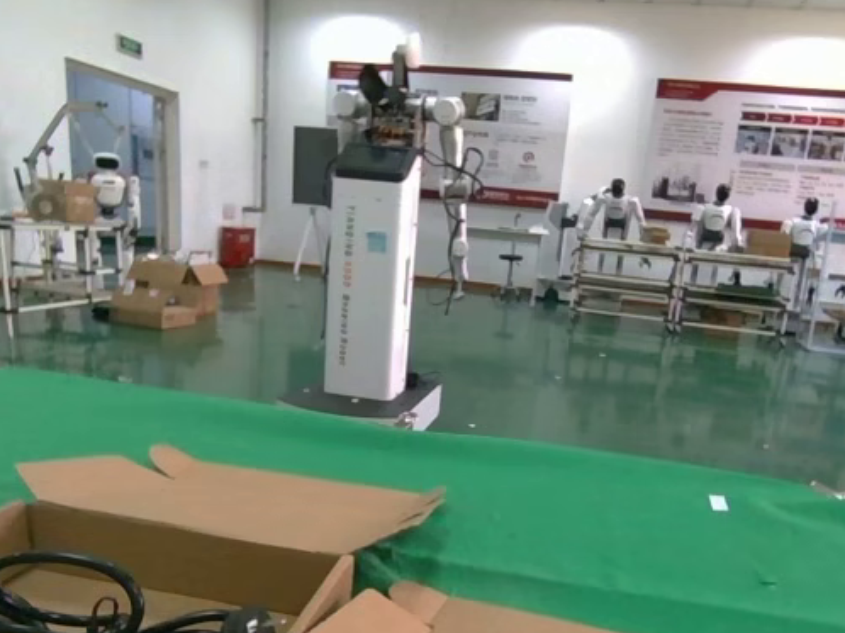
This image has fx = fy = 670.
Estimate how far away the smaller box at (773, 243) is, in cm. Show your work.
Actual size: about 34.6 cm
Opposite edges: (747, 243), (789, 243)
Apparent size = 789 - 747 = 42 px
Distance = focal length * actual size / apparent size = 670 * 34.6 / 42 = 552.0 cm
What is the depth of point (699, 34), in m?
5.888
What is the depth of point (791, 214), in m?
6.056
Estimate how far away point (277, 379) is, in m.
3.757
